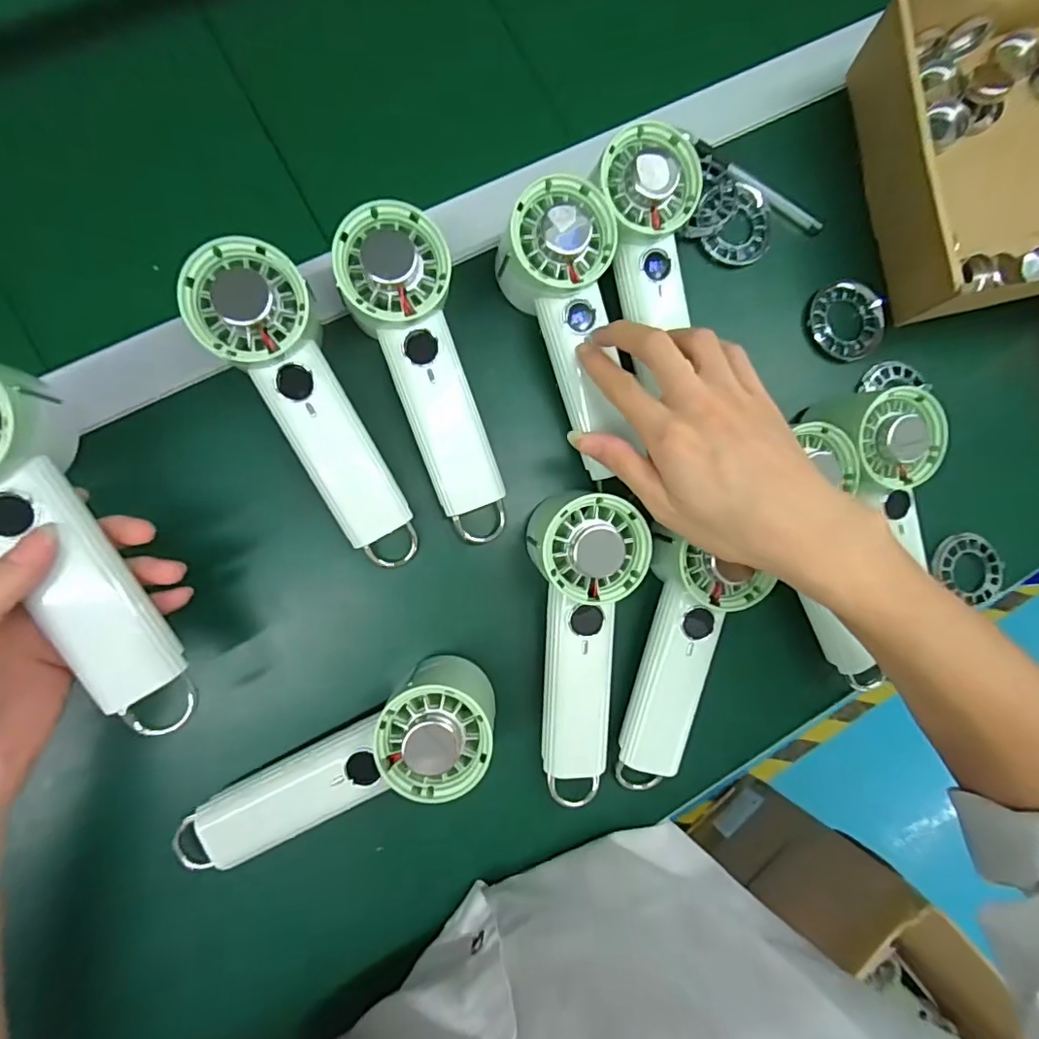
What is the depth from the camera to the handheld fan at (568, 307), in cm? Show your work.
Edge pixels: (548, 175), (574, 431)
True size across the view: about 16.3 cm
Apparent size = sqrt((574 - 548)^2 + (431 - 175)^2) = 257 px
Focal length: about 550 px
Depth = focal length * true size / apparent size = 550 * 16.3 / 257 = 34.9 cm
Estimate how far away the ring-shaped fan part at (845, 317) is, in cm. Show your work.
Edge pixels: (846, 280), (846, 363)
True size across the view: about 6.2 cm
Apparent size = 363 - 280 = 83 px
Depth = focal length * true size / apparent size = 550 * 6.2 / 83 = 41.1 cm
